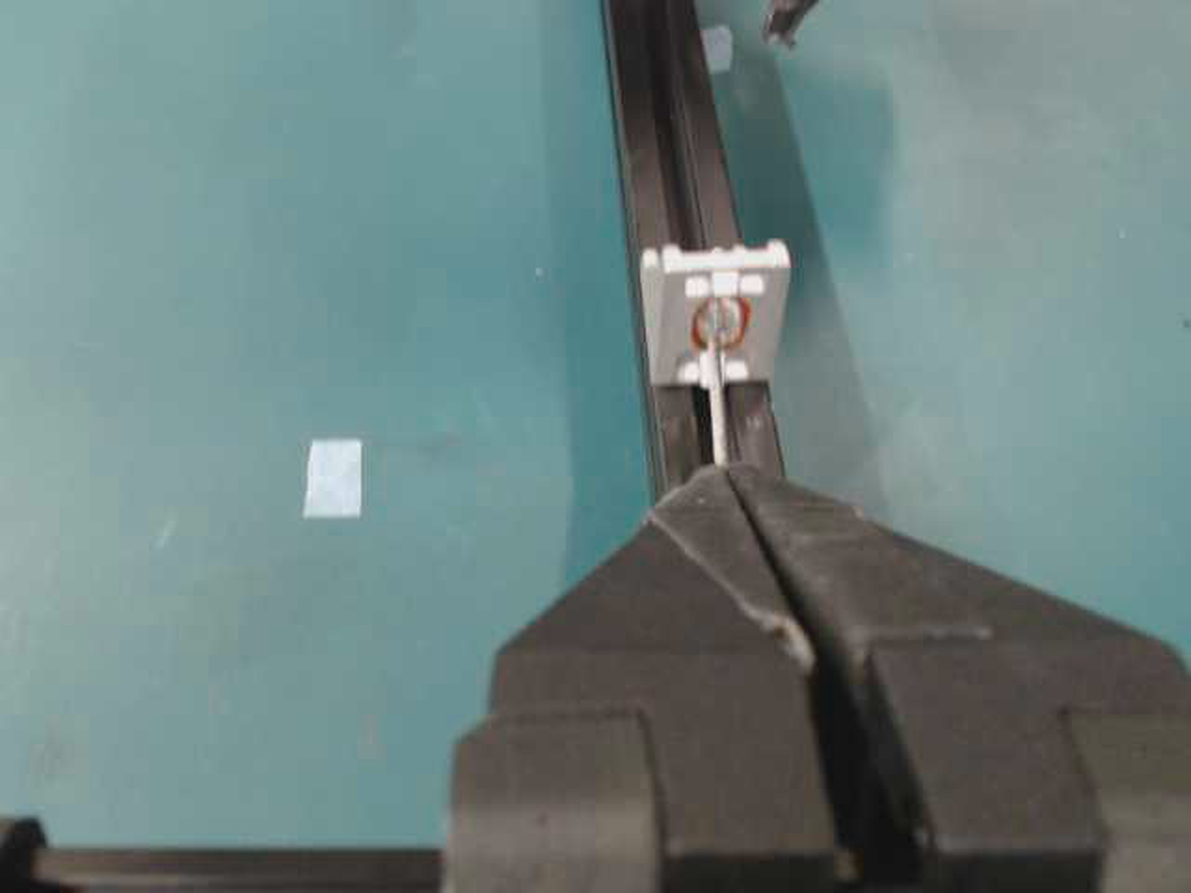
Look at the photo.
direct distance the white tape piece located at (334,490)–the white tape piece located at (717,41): 169mm
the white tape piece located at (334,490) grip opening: 11mm
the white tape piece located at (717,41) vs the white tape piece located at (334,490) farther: the white tape piece located at (717,41)
